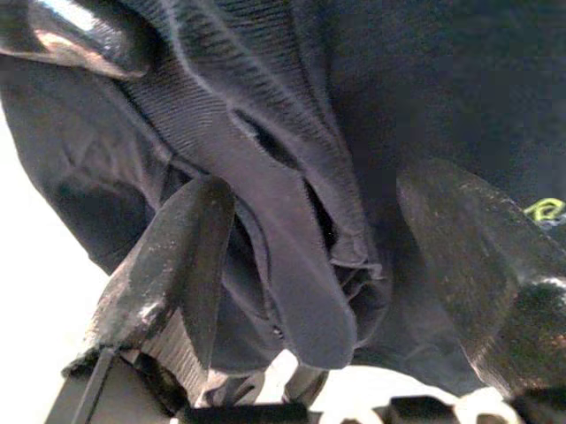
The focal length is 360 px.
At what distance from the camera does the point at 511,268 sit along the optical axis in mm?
59

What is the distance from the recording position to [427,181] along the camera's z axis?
0.085 meters

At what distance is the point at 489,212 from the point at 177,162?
125 mm

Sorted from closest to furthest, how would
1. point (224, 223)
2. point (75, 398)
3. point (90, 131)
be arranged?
point (75, 398), point (224, 223), point (90, 131)

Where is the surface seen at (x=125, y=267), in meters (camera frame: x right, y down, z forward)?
(-0.029, 0.010, 0.063)

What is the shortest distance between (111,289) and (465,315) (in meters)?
0.068

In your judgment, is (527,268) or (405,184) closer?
(527,268)

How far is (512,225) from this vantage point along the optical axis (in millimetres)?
65

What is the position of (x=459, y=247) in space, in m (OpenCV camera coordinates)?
(0.036, 0.008, 0.073)

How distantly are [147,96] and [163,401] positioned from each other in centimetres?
9.9

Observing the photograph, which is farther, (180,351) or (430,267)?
(430,267)

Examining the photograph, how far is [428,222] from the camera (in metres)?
0.086

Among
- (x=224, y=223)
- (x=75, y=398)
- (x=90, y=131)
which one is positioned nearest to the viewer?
(x=75, y=398)

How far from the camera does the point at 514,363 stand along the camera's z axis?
62 millimetres

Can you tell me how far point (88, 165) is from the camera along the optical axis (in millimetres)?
171

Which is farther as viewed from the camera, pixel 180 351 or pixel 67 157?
pixel 67 157

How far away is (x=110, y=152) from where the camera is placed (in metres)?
0.161

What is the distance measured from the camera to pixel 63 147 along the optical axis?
162 mm

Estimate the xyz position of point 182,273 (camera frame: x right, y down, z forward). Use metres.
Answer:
(-0.018, 0.011, 0.061)

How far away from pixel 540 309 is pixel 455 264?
0.021m

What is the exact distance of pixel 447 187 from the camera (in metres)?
0.077

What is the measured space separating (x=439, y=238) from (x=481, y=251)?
15mm

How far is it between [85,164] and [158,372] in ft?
0.471
